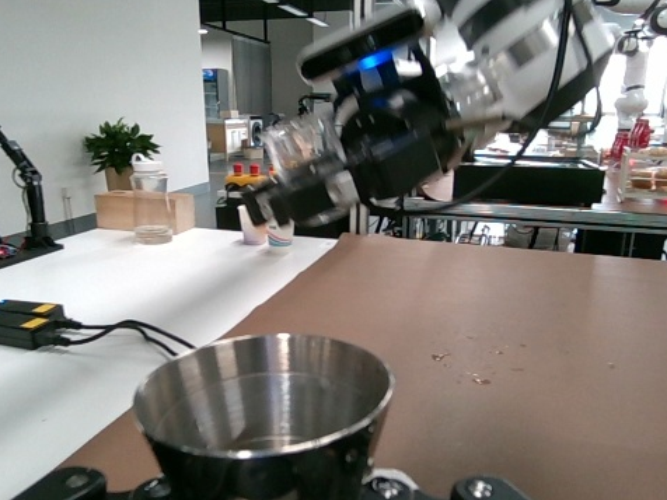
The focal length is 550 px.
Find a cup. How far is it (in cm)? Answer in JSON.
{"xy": [262, 422], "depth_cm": 13.7}
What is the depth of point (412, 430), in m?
0.55
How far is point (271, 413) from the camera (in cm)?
13.8
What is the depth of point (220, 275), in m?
1.07
